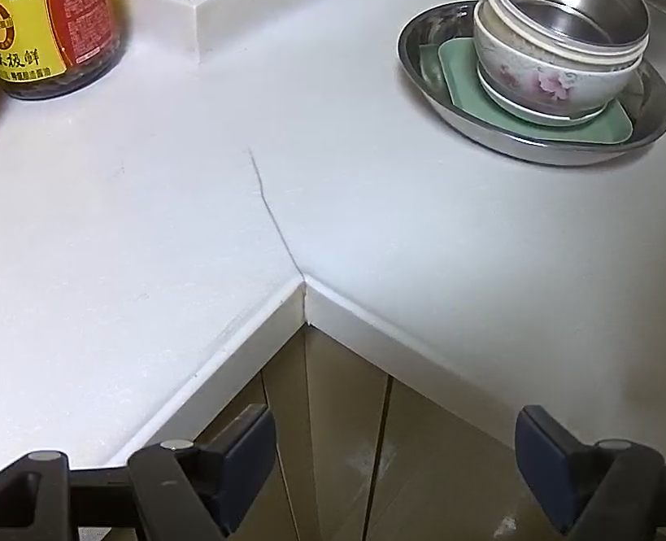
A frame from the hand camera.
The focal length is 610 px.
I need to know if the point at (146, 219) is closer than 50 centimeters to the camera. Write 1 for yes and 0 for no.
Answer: 1
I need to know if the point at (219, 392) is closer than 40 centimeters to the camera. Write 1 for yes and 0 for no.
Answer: 1
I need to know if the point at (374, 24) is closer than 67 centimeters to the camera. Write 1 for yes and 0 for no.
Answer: 1
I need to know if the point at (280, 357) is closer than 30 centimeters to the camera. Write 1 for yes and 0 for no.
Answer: 0
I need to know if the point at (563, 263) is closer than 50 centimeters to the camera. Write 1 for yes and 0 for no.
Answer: 1
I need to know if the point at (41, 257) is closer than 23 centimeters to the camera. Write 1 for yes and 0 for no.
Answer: 0
